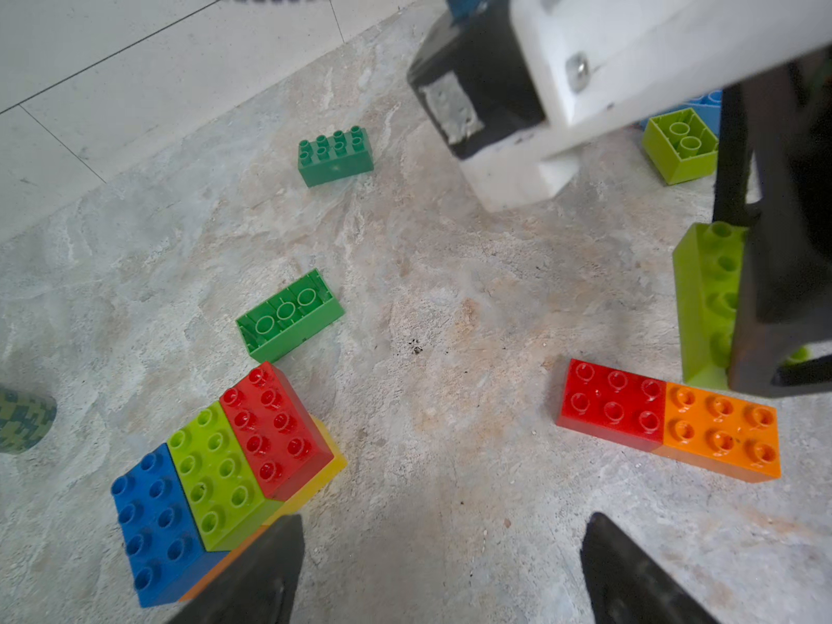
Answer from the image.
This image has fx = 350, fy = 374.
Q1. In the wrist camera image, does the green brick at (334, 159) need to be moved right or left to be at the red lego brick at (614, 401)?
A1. right

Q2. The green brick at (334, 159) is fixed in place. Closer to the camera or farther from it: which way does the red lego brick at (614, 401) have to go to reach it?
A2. farther

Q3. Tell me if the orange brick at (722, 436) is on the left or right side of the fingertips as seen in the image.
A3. right

